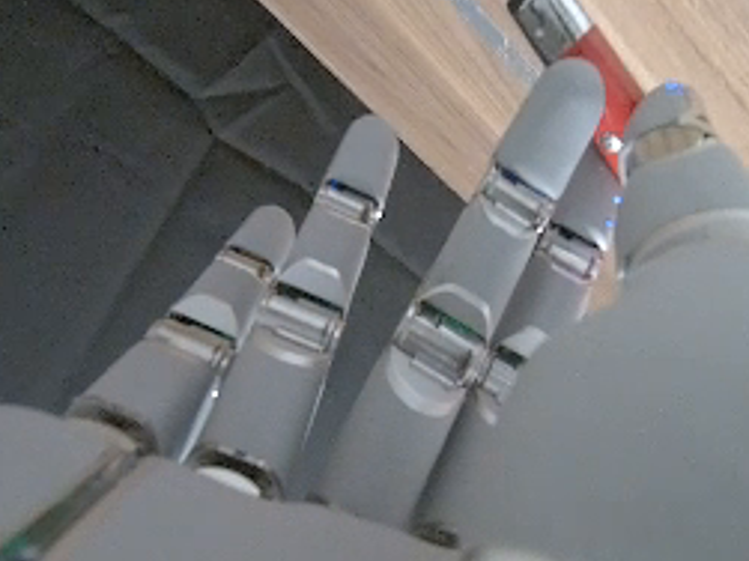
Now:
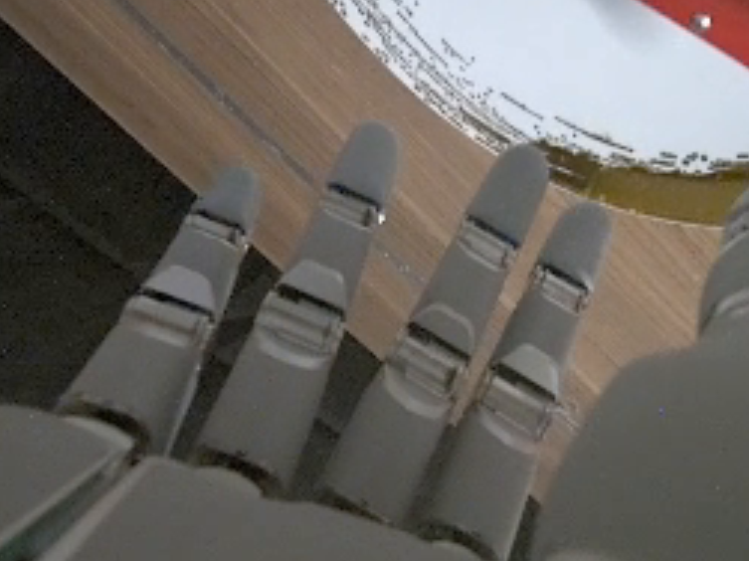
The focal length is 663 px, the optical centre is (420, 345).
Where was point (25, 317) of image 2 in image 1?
out of view
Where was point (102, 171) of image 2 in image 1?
out of view
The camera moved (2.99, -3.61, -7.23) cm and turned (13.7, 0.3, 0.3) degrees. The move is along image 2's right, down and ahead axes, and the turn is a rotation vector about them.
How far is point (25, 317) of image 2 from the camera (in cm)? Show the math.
Same point in image 1: out of view, so can't triangulate
Depth by eye: about 63.0 cm
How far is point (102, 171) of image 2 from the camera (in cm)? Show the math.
Same point in image 1: out of view, so can't triangulate
Depth by eye: about 65.4 cm
